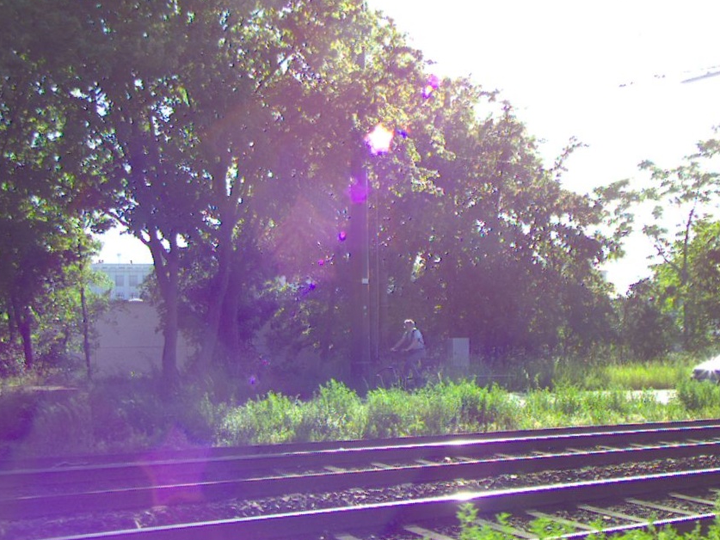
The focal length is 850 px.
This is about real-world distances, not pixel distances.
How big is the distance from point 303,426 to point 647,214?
44.4 m

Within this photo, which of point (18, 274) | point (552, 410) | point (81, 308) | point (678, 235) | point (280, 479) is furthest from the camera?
point (678, 235)

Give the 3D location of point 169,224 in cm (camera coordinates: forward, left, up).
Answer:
(1798, 413, 94)

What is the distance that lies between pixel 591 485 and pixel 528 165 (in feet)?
101

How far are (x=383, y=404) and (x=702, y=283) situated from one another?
4544cm

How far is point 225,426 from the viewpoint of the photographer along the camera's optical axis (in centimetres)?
1067

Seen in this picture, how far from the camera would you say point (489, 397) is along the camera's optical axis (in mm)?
13887

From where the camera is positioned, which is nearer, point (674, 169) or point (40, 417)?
point (40, 417)

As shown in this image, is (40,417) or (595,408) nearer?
(40,417)

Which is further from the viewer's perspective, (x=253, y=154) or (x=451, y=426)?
(x=253, y=154)

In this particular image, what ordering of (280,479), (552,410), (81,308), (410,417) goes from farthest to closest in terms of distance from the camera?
(81,308), (552,410), (410,417), (280,479)

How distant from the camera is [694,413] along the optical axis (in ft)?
51.2

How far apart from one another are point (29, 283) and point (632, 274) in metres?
29.9

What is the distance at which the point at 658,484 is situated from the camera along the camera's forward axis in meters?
8.56

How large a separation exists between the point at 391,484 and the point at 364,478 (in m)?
0.53

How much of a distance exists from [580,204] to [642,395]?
66.3 ft

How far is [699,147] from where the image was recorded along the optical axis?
50202 millimetres

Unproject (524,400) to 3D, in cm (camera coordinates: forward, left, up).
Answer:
(1437, -272, -211)

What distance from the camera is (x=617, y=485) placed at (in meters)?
8.28

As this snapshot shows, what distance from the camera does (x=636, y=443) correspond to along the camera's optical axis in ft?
36.4

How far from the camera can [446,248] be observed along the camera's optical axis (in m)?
35.2

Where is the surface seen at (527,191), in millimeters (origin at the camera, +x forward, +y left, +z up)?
(40988, -7753, 3466)

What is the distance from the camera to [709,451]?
34.2ft
